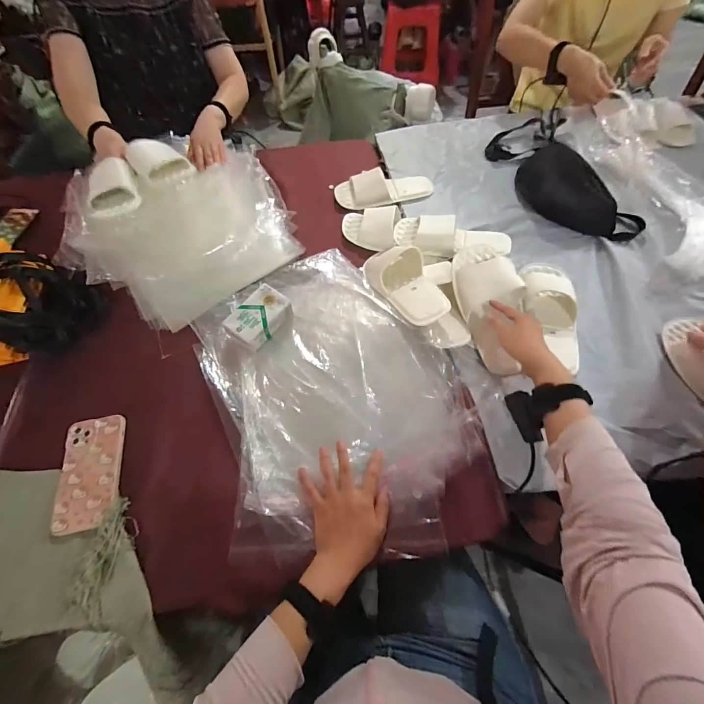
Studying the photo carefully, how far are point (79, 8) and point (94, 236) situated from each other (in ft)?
1.882

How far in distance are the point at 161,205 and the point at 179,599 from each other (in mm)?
657

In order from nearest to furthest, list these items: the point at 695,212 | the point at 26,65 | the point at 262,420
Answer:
the point at 262,420
the point at 695,212
the point at 26,65

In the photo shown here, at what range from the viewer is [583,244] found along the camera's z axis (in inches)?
27.74

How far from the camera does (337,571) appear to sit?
1.363 feet

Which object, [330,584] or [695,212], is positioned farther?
[695,212]

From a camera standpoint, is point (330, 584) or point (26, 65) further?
point (26, 65)

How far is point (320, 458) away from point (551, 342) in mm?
424

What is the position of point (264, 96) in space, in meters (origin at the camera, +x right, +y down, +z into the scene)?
(-0.483, -1.409, 1.966)

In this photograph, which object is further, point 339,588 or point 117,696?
point 117,696

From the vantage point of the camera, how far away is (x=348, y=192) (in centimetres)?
81.4

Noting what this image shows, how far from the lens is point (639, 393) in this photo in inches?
21.39

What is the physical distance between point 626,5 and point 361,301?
109.7 cm

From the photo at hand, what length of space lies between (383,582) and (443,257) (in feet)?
1.861

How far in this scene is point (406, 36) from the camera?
6.357 feet

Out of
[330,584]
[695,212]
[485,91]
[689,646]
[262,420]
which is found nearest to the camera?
[689,646]

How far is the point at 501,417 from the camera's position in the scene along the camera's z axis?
0.567m

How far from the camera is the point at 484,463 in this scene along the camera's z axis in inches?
20.06

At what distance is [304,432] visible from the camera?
0.532 meters

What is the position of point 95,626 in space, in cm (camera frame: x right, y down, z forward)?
(-30.7, 32.9, 42.6)

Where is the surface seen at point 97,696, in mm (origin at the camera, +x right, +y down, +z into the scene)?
(-412, 558, 576)

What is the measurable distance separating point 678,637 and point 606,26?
1.304 meters

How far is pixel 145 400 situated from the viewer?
573mm
